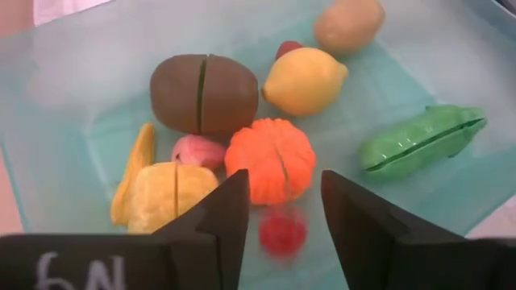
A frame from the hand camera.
grip width for the green pod - 2.9 cm
breadth of the brown kiwi - 6.4 cm
camera proximity the potato vs the green pod - the green pod
the green pod at (419, 140) → the brown kiwi at (203, 93) length - 12.9 cm
depth reading for the brown kiwi - 14.3 cm
